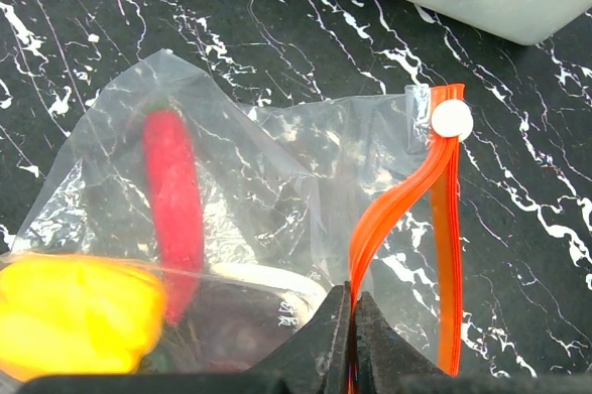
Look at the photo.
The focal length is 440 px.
Input: Tell me if the red toy chilli would slide into a 2.8 in opening without touching the sides. Write 1 for yes and 0 for no.
Output: 1
Input: What's the physical length of the red toy chilli, in inches?
Output: Roughly 5.5 in
Input: What's the distance to the red toy chilli from the camera position, in inches?
Output: Roughly 11.8 in
Input: depth of the yellow toy pepper
In inches, please.
Output: Roughly 8.9 in
